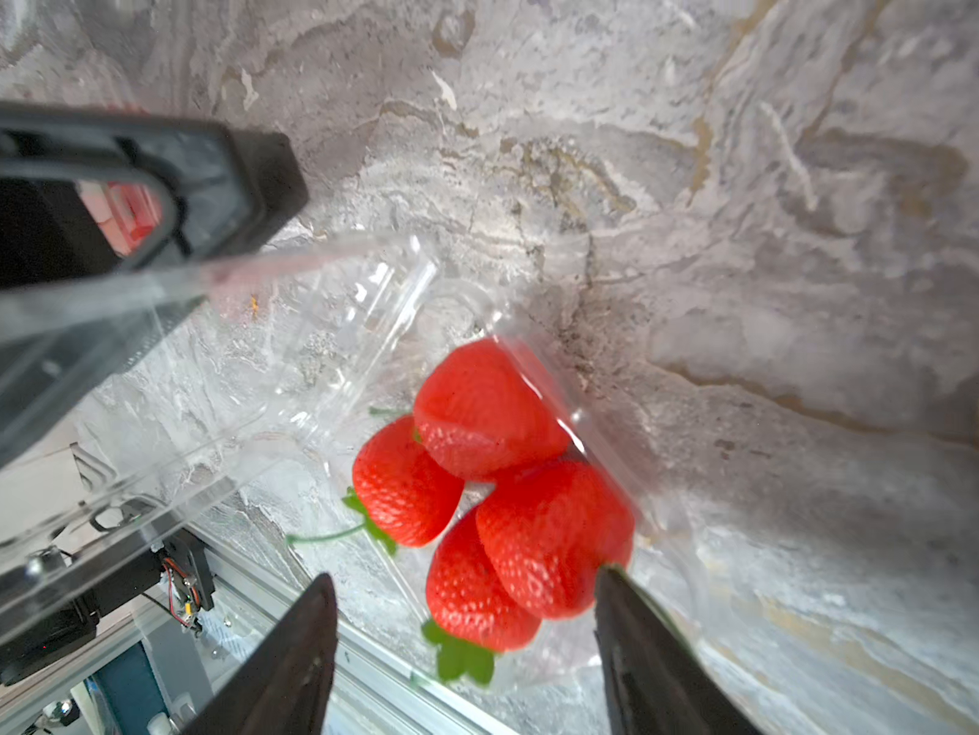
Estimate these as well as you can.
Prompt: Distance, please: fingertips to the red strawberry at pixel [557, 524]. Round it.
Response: 0.03 m

